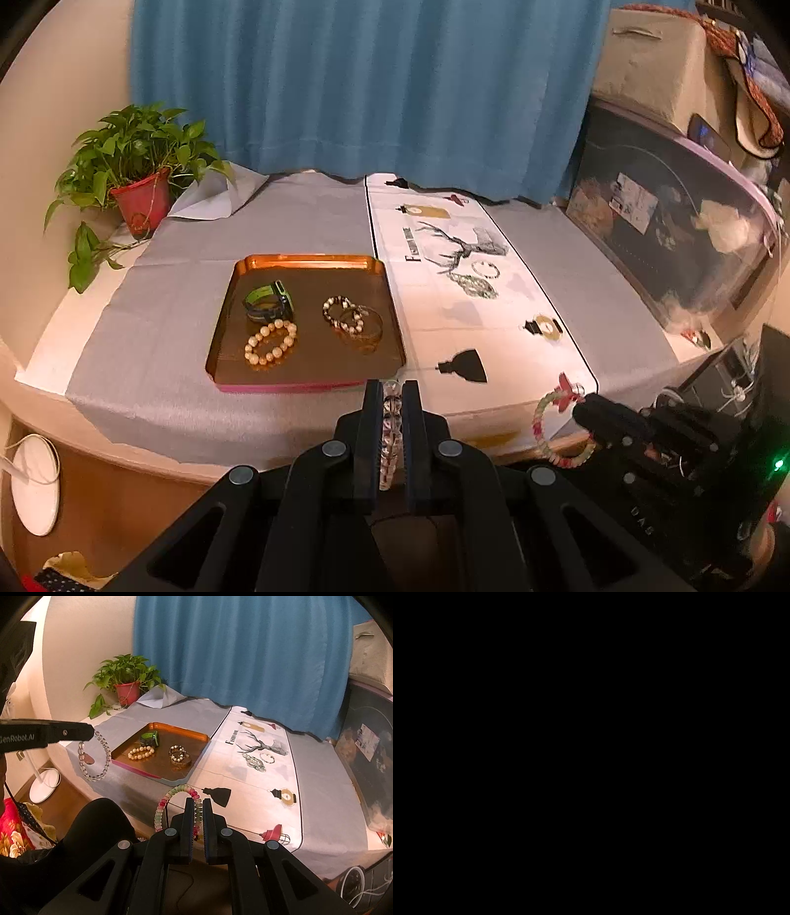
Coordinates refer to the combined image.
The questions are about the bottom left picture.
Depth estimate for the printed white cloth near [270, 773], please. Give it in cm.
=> approx. 42.1 cm
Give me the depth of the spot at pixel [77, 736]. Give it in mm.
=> approx. 118 mm
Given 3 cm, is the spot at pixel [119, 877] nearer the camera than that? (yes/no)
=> no
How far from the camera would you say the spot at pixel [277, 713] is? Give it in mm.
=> approx. 677 mm
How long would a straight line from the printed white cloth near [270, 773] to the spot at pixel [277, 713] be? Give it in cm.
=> approx. 43.0 cm
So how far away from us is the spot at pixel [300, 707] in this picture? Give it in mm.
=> approx. 571 mm
